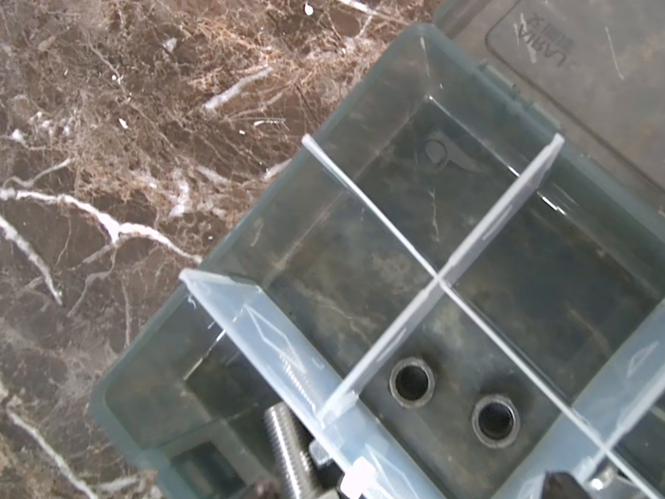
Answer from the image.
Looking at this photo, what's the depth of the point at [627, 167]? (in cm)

17.6

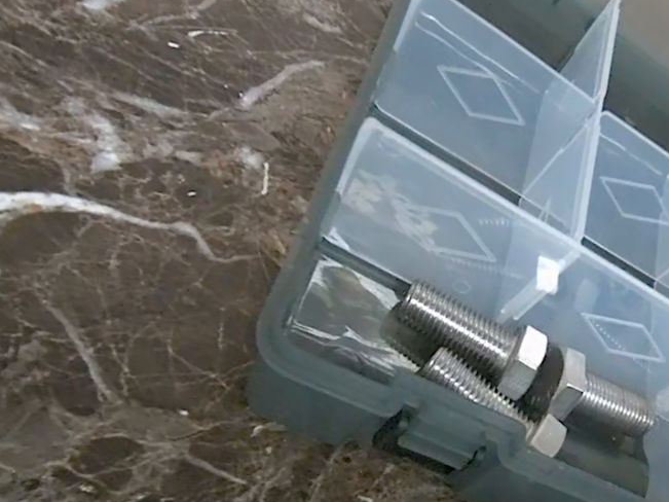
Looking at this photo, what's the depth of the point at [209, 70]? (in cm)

27.1

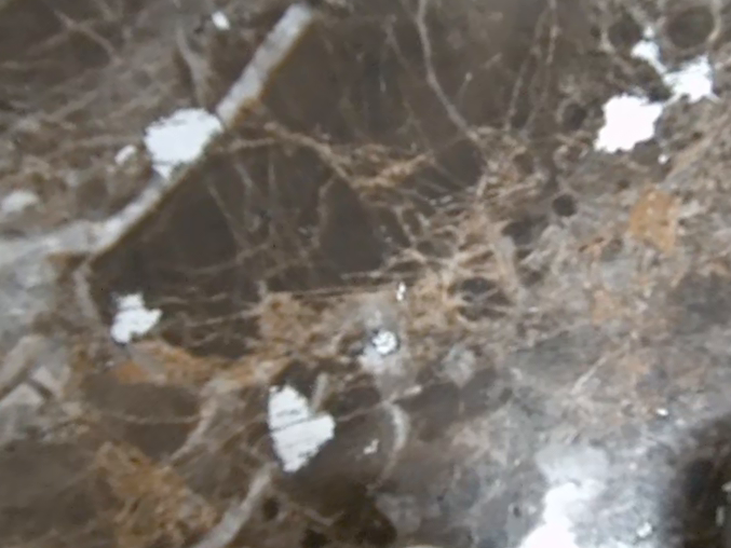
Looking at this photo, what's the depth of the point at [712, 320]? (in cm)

10.4

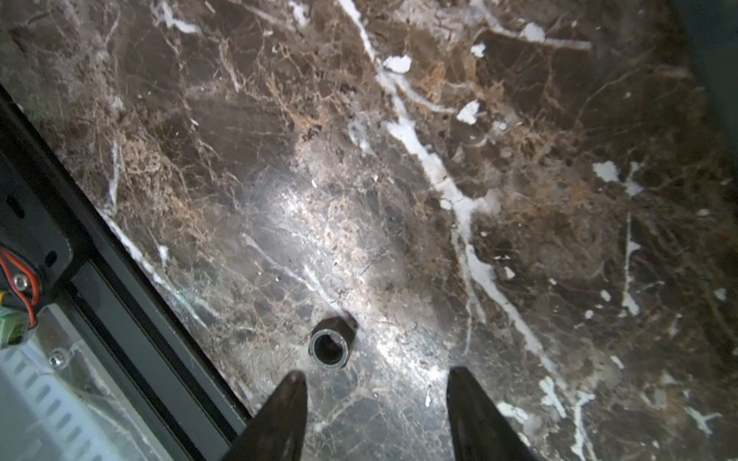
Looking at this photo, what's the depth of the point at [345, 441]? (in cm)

16.3

